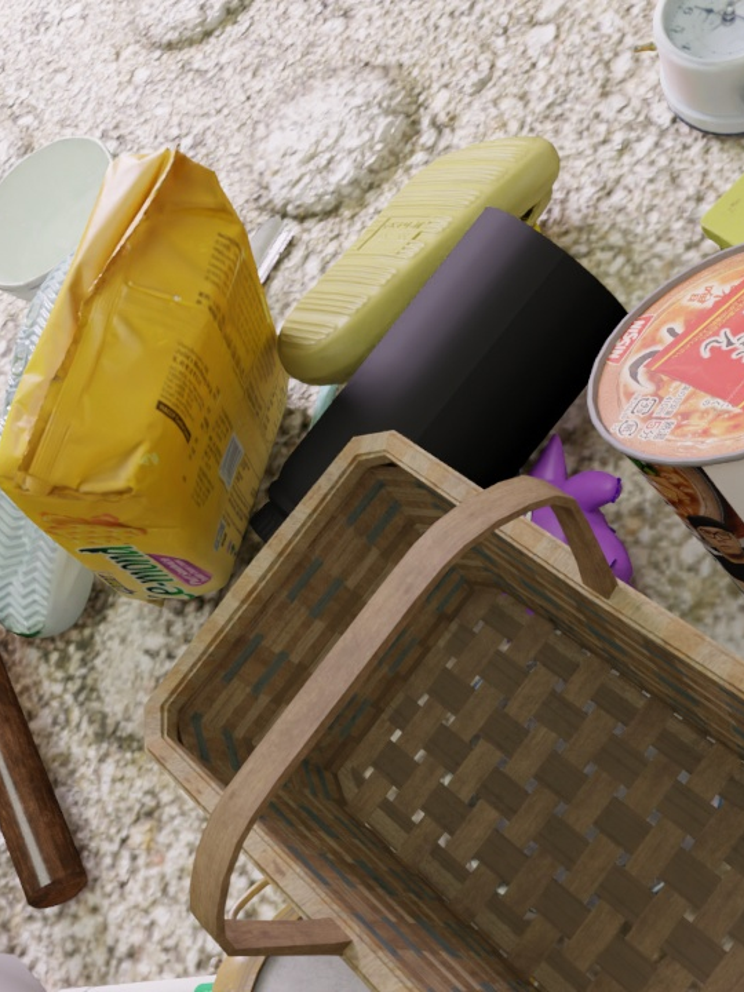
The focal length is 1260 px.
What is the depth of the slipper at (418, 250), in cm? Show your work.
Edges: (282, 363), (548, 140)
True size across the line of sight ~ 17.8 cm
Apparent size = sqrt((548 - 282)**2 + (363 - 140)**2) = 347 px
Distance = focal length * true size / apparent size = 1260 * 17.8 / 347 = 64.6 cm
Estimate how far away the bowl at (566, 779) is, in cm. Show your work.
Edges: (416, 808), (743, 806)
True size across the line of sight ~ 14.0 cm
Apparent size = sqrt((743 - 416)**2 + (808 - 806)**2) = 327 px
Distance = focal length * true size / apparent size = 1260 * 14.0 / 327 = 53.9 cm
